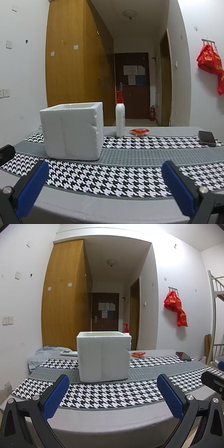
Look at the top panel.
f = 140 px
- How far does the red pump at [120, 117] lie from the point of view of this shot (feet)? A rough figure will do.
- 2 ft
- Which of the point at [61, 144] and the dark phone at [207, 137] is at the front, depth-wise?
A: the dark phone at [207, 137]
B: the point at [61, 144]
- B: the point at [61, 144]
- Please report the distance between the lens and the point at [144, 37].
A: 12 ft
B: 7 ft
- A: 12 ft
